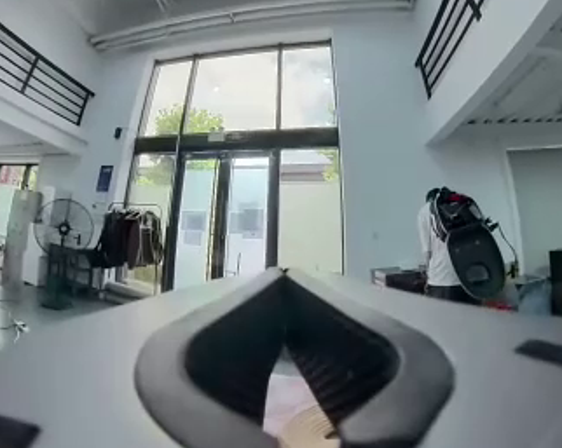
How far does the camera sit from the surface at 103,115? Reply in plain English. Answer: About 4.03 metres.
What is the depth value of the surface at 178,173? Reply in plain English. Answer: It's about 3.96 metres away.
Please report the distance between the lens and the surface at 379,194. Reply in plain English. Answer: I'd say 3.25 metres.
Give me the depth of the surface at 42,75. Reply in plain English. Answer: The depth is 3.03 metres.
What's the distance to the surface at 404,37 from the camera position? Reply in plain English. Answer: Roughly 3.14 metres from the viewpoint.
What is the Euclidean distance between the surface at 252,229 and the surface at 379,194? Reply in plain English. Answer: They're about 1.79 metres apart.
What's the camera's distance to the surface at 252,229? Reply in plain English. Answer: About 3.79 metres.
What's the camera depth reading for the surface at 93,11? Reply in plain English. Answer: 3.38 metres from the camera.
